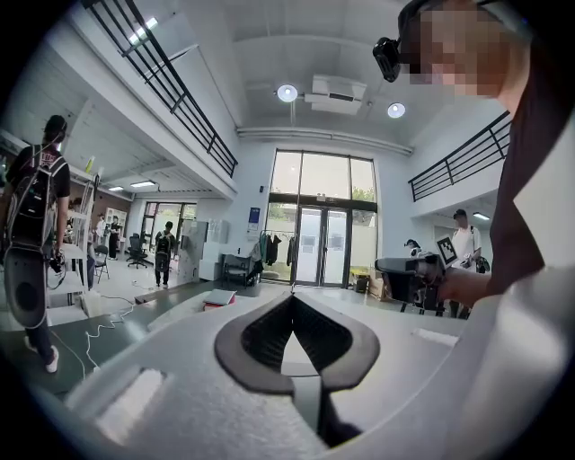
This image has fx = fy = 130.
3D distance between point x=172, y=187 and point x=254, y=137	3.17 metres
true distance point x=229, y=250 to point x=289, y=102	4.99 metres
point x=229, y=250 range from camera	3.65 metres
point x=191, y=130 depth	1.99 metres
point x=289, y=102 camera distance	3.49 metres
